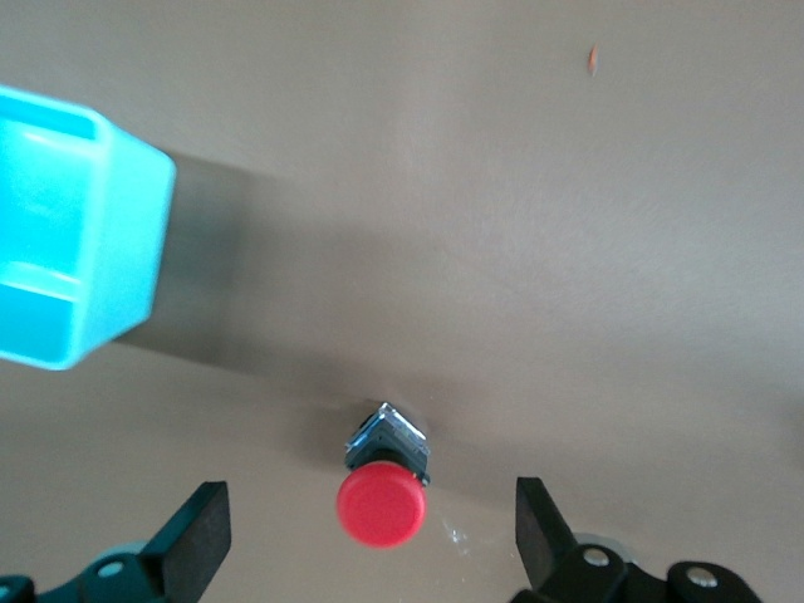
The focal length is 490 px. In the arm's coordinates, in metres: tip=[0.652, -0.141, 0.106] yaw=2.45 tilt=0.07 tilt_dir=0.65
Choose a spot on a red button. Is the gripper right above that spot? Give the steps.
Red button: at (381, 504)
Where the gripper would land: (391, 385)
Gap right in the image ≈ -0.002 m
Gap up in the image ≈ -0.028 m
Image right, in the arm's axes = (cos(yaw), sin(yaw)) = (cos(2.45), sin(2.45)) = (-0.770, 0.638)
Image up, in the arm's axes = (-sin(yaw), cos(yaw)) = (-0.638, -0.770)
Move = gap right · image right + gap up · image up = -0.002 · (-0.770, 0.638) + (-0.028) · (-0.638, -0.770) = (0.019, 0.020) m
Goal = tip + move = (0.652, -0.141) + (0.019, 0.020) = (0.671, -0.121) m
Distance to move = √(0.019² + 0.020²) = 0.028 m
Lined up (within 0.02 m)? 0.028 ≥ 0.02, so no
